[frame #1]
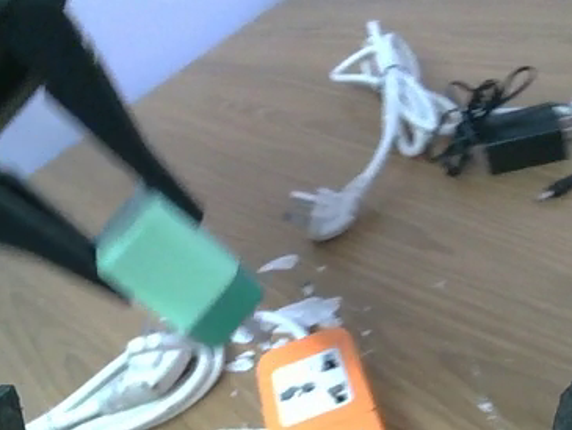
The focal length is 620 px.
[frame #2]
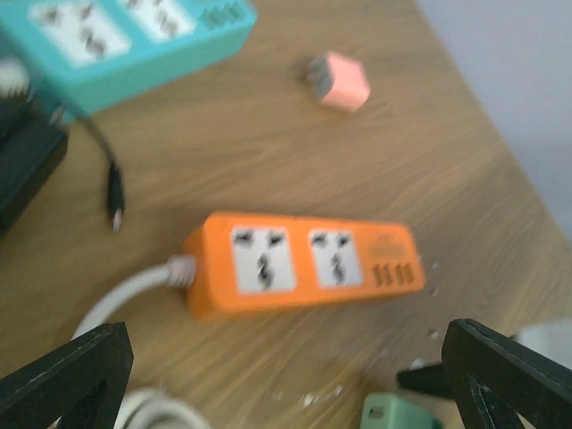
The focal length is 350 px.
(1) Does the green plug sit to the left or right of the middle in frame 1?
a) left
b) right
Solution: a
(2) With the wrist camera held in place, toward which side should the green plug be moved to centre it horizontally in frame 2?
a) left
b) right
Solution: a
